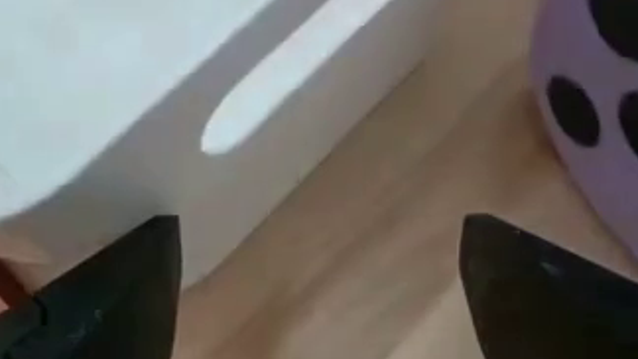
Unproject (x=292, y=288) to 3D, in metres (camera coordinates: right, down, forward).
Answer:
(-0.007, 0.026, 0.155)

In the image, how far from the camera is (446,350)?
147mm

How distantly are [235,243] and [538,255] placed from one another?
0.272 ft

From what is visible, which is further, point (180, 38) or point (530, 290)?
point (180, 38)

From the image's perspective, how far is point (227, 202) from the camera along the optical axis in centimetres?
13.1

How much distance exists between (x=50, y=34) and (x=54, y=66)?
0.48 inches

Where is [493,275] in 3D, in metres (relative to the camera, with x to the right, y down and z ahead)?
(0.025, 0.014, 0.098)

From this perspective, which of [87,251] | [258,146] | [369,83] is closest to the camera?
[87,251]

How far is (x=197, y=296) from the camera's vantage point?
0.156 m

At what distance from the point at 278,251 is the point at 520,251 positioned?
0.077 metres

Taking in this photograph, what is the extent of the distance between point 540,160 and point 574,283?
8.5 centimetres

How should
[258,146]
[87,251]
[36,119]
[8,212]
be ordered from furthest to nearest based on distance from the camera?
[36,119], [258,146], [87,251], [8,212]

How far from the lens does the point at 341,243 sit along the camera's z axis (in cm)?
15.8

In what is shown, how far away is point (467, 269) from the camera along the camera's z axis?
108 mm

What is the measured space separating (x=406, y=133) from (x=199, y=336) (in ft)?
0.238

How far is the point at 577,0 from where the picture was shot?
0.379 ft

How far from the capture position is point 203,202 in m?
0.121

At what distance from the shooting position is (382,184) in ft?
0.535

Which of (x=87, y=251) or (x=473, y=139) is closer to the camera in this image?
(x=87, y=251)

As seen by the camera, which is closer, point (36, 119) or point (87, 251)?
point (87, 251)

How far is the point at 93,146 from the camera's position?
0.082m

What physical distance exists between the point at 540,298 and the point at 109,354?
54mm

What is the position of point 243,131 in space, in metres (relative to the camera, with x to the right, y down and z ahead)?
(-0.014, -0.009, 0.117)
